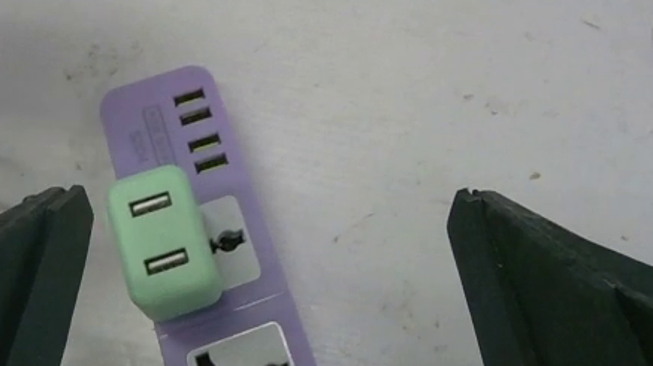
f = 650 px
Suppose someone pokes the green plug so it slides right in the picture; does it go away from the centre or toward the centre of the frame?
Toward the centre.

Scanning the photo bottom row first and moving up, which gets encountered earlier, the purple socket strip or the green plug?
The green plug.

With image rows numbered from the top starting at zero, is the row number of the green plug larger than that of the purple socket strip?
Yes.

